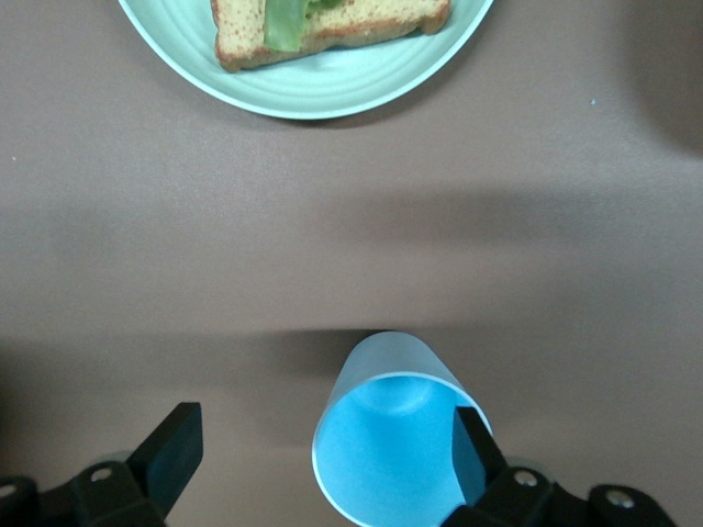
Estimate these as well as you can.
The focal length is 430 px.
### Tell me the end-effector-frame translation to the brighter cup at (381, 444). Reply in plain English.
1.0 inches to the right, 1.7 inches down and 2.9 inches forward from the fingertips.

